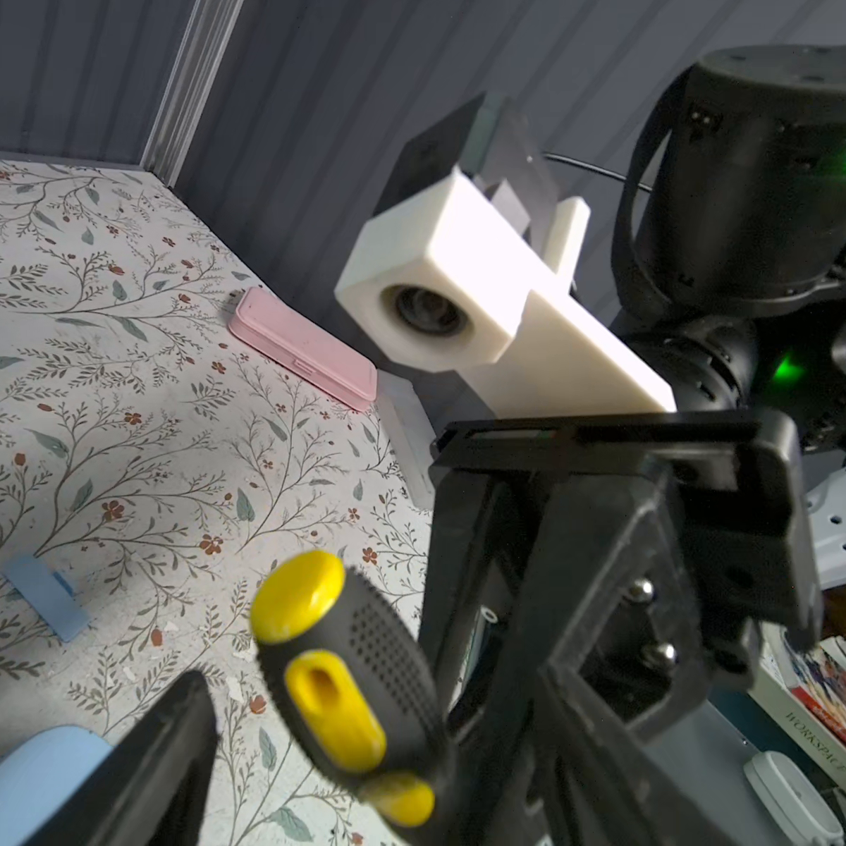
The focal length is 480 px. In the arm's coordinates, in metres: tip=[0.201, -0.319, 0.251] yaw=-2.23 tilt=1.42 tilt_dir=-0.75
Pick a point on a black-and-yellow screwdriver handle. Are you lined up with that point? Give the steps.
Black-and-yellow screwdriver handle: pixel (345, 681)
Going straight down, the gripper lands: below the picture
Error right in the picture: about -0.018 m
Error up in the picture: about -0.013 m, after correcting for the viewing angle (in raw pixels, the point is above the landing spot)
Picture right, in the arm's axes = (cos(yaw), sin(yaw)) = (cos(-2.23), sin(-2.23)) = (-0.612, -0.790)
Picture up, in the arm's axes = (-sin(yaw), cos(yaw)) = (0.790, -0.612)
Move = error right * picture right + error up * picture up = -0.018 * (-0.612, -0.790) + (-0.013) * (0.790, -0.612) = (0.001, 0.022) m
New position = tip + move = (0.201, -0.319) + (0.001, 0.022) = (0.202, -0.297) m
Length of the move = sqrt(0.001^2 + 0.022^2) = 0.022 m
Lined up (within 0.02 m)? 0.022 >= 0.02, so no
